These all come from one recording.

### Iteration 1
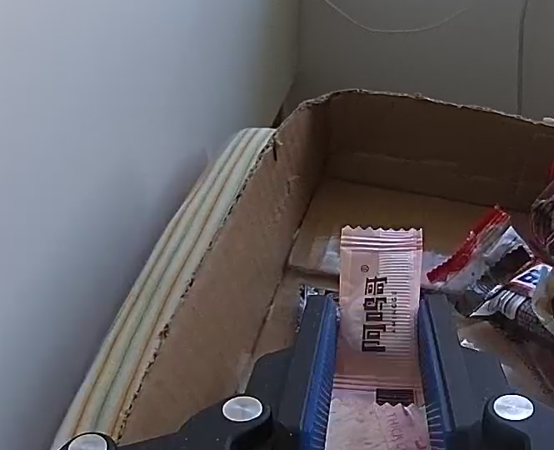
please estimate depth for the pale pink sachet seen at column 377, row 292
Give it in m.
Around 0.126 m.
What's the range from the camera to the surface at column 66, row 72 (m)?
Around 0.210 m.

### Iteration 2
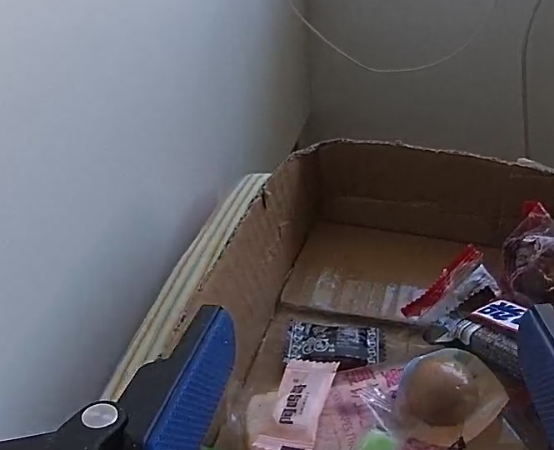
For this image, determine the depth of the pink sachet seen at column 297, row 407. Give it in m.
Around 0.196 m.
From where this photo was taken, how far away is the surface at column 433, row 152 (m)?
Around 0.290 m.
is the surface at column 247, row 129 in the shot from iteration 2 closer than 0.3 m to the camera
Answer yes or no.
No.
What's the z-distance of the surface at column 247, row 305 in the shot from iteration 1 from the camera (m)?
Around 0.223 m.
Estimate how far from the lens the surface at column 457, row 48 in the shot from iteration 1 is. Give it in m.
Around 0.601 m.
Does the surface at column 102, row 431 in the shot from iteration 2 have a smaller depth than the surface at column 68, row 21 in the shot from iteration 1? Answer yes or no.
Yes.
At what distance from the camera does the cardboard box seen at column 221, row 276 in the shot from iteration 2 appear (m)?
Around 0.238 m.
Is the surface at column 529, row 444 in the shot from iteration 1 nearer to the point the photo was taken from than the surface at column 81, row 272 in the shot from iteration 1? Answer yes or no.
Yes.
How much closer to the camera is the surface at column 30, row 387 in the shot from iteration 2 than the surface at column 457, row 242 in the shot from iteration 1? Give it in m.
0.046 m.
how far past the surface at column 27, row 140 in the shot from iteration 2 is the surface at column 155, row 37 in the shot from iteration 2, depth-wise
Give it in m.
Around 0.094 m.
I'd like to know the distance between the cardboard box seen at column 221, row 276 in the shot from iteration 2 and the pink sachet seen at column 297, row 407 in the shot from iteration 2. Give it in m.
Around 0.072 m.
